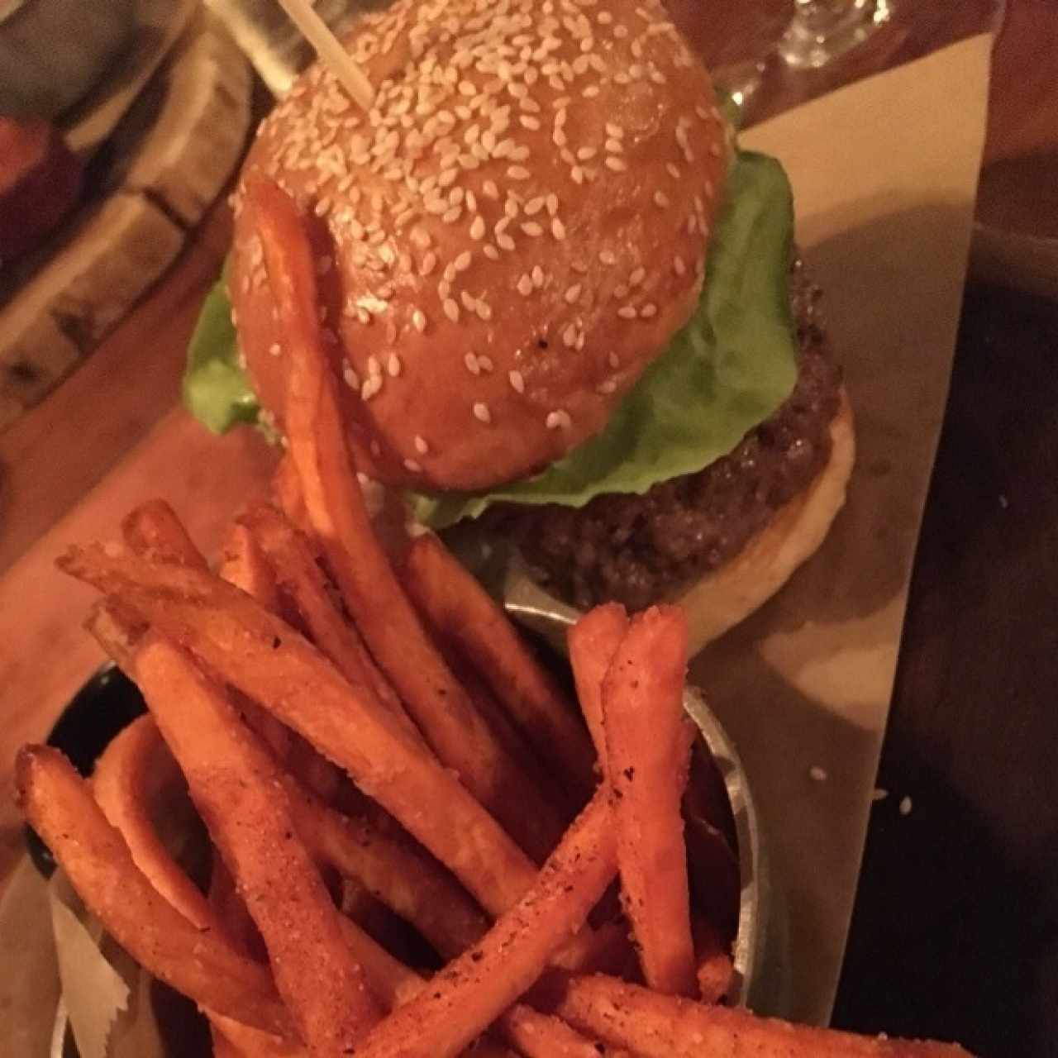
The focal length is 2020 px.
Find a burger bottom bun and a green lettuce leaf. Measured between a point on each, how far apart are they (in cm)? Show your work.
Burger bottom bun: pixel (773, 545), depth ≈ 38.2 cm
Green lettuce leaf: pixel (661, 401), depth ≈ 36.3 cm
Difference in the image plane ≈ 3.4 cm
Depth difference = 38.2 - 36.3 = 1.9 cm
Total distance = sqrt(difference in the image plane^2 + depth difference^2) = sqrt(3.4^2 + 1.9^2) = 3.9 cm
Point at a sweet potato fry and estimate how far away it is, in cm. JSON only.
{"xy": [369, 555], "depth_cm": 32.1}
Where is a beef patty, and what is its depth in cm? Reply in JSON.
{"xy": [688, 503], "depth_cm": 37.2}
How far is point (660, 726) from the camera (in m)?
0.28
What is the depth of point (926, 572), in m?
0.39
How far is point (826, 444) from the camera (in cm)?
38.5
